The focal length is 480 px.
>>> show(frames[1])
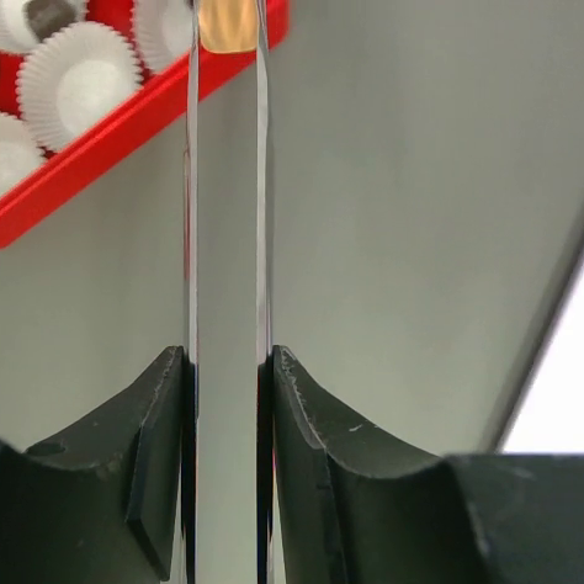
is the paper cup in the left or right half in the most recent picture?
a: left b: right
a

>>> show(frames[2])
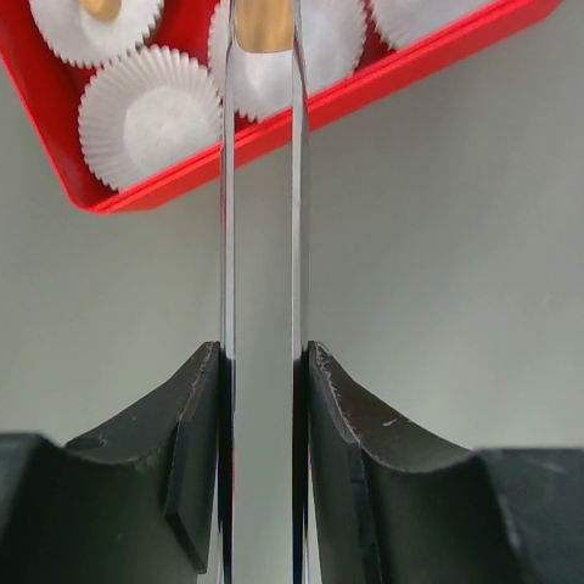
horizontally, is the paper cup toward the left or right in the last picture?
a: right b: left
b

